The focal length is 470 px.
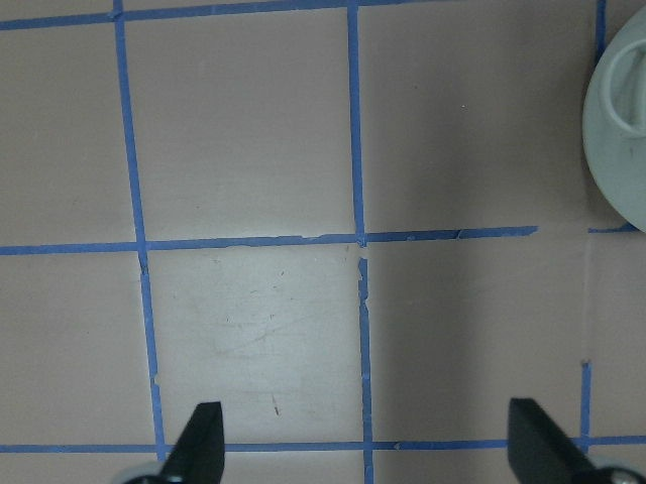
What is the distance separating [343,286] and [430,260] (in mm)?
98

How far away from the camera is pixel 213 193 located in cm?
50.3

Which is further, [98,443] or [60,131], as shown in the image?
[98,443]

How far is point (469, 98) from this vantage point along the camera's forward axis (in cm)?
47.7

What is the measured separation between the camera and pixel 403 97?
1.576ft

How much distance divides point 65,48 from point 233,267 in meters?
0.289

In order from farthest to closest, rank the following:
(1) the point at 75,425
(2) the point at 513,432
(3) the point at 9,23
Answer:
(1) the point at 75,425, (3) the point at 9,23, (2) the point at 513,432

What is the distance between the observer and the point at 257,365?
0.528m

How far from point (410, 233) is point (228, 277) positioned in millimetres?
204

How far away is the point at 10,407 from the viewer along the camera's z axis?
549 mm

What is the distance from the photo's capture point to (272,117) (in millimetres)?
489

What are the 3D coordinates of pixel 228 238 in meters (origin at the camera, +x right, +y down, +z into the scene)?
(-0.105, -0.006, 0.509)

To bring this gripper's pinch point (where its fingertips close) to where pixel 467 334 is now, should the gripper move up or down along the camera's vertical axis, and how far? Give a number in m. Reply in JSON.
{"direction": "down", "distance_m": 0.042}

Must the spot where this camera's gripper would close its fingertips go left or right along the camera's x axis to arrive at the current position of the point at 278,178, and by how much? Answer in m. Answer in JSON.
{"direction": "left", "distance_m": 0.063}

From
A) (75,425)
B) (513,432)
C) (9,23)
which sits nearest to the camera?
(513,432)

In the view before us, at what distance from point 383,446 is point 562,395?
0.207 m

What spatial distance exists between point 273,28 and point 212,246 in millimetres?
236

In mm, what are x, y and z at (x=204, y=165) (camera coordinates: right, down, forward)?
(-129, -83, 499)

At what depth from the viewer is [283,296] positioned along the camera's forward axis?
0.516m

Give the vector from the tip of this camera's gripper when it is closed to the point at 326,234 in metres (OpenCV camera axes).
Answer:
(-0.011, -0.068, 0.344)

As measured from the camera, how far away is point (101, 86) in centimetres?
49.2

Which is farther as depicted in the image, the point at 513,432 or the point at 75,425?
the point at 75,425

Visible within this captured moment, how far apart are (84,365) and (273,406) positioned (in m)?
0.223

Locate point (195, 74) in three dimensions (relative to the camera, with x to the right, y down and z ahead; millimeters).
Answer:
(-135, -177, 487)

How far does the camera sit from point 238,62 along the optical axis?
1.583 ft

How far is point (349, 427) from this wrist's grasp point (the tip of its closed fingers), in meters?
0.403

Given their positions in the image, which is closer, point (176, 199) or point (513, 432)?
point (513, 432)
